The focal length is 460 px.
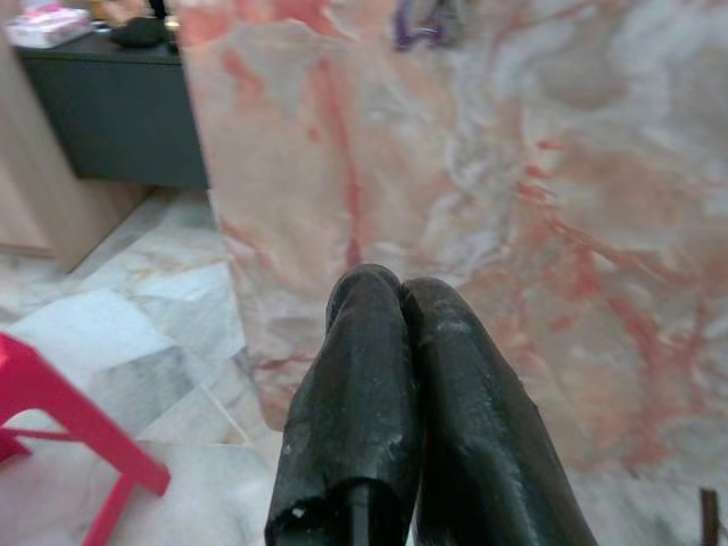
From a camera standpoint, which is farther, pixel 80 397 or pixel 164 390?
pixel 164 390

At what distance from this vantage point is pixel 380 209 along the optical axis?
1.258 ft

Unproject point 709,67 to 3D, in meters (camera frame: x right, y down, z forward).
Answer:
(0.226, -0.131, 0.290)

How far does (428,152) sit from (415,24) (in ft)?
0.294

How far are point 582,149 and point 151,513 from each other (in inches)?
34.42

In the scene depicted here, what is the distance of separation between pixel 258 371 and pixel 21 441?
66.0 cm

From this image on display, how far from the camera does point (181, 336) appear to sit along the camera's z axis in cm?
108.2

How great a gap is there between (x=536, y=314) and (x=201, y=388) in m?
0.771

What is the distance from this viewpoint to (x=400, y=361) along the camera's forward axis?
0.208ft

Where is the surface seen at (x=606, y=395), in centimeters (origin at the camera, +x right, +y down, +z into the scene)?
(26.6, 13.5, 48.5)

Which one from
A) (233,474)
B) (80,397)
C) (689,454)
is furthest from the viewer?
(233,474)

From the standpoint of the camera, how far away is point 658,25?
0.914 feet

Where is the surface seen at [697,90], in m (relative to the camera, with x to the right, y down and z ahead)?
(0.225, -0.120, 0.299)

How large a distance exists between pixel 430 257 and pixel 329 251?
0.304ft

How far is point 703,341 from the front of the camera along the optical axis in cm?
42.8

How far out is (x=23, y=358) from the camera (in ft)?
1.801

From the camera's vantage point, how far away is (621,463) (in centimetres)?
55.4

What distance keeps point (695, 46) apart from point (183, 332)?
1065 millimetres

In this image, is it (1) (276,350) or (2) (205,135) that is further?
(1) (276,350)

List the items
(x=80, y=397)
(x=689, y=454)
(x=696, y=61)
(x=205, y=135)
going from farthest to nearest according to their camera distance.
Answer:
(x=80, y=397) > (x=689, y=454) > (x=205, y=135) > (x=696, y=61)

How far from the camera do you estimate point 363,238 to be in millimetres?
404

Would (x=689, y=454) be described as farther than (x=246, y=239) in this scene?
Yes

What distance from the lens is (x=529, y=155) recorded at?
0.337m
